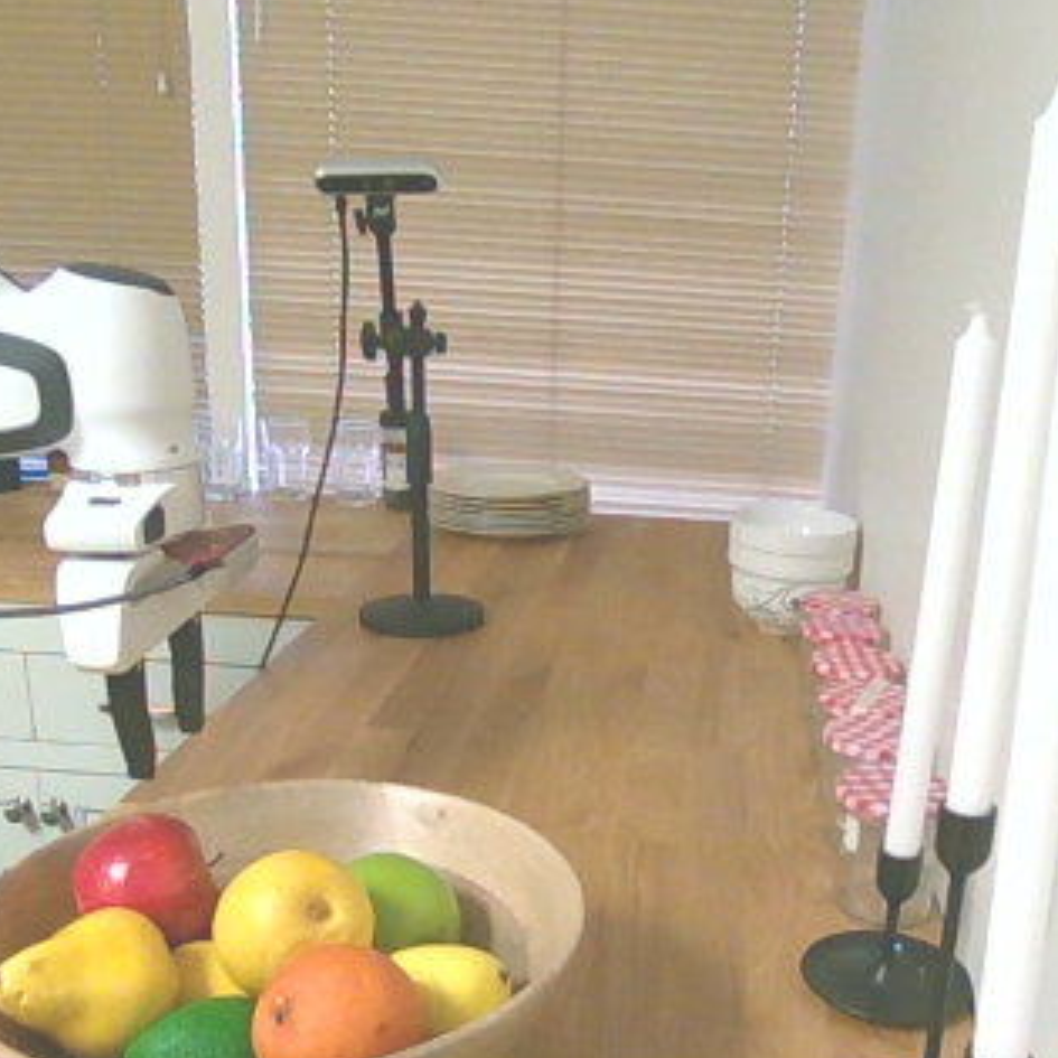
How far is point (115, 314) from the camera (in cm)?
84.5
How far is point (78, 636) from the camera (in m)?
0.855
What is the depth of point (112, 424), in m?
0.867
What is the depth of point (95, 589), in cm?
84.8
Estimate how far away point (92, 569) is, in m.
0.850
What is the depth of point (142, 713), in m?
0.919
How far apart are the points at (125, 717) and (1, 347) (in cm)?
25.8
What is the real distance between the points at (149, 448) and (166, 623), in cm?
12.8
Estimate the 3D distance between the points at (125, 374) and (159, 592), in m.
0.154
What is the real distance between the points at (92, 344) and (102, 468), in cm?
8.1
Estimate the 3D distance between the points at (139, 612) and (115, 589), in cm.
4.4
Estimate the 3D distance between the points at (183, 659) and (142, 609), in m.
0.117
